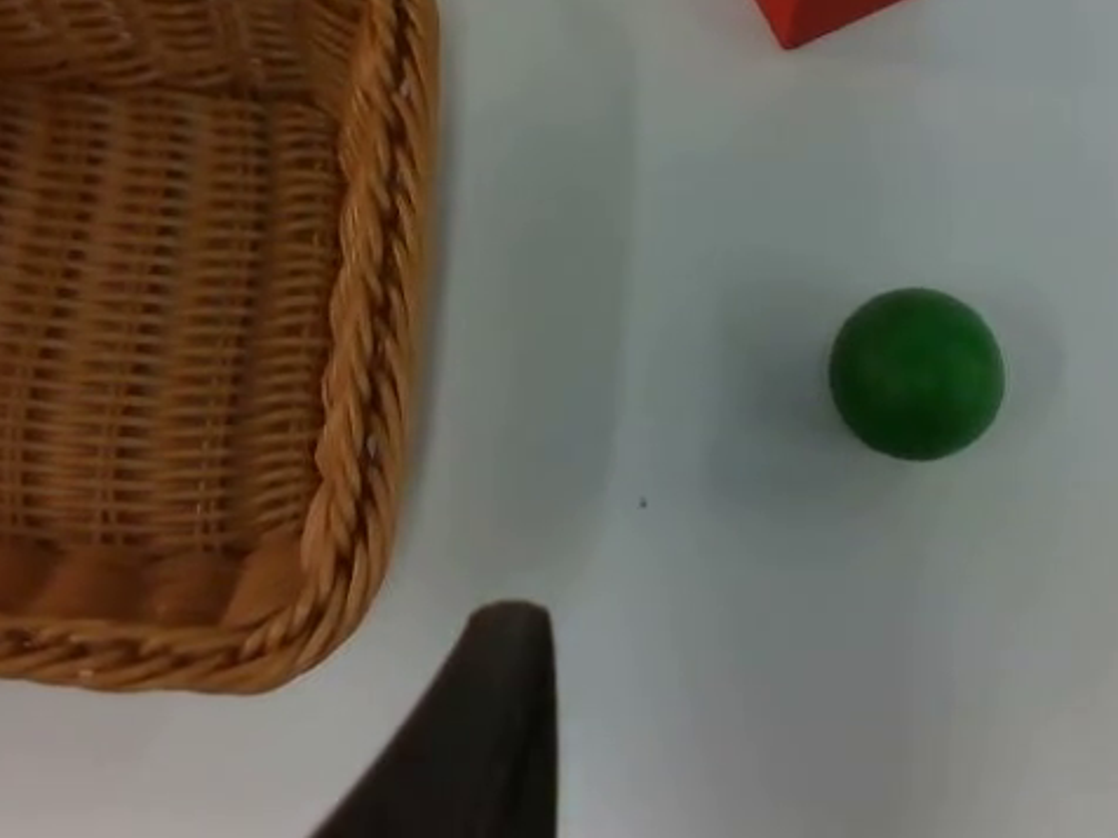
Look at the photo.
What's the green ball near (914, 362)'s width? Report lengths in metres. It measures about 0.043 meters.
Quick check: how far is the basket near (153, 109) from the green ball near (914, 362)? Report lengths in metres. About 0.222 meters.
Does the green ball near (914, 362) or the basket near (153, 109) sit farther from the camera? That would be the basket.
